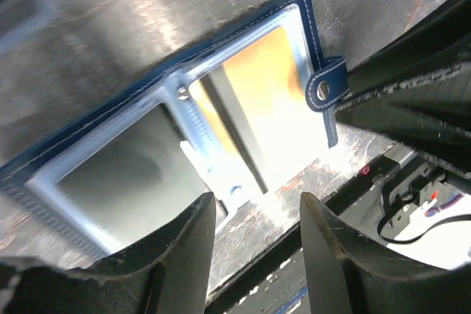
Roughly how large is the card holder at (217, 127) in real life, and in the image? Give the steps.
Physical size ≈ 16.1 cm
Opposite edges: (56, 229), (324, 58)
Size in the image = sqrt((324 - 56)^2 + (229 - 58)^2) = 318 px
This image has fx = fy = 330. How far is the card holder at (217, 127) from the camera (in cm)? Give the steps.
Distance = focal length * physical size / size in the image = 330 * 16.1 / 318 = 16.7 cm
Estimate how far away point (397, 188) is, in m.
0.304
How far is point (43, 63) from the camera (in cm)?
11.9
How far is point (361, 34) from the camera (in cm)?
19.8
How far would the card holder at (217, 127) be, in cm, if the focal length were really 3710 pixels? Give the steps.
Distance = focal length * physical size / size in the image = 3710 * 16.1 / 318 = 187.8 cm
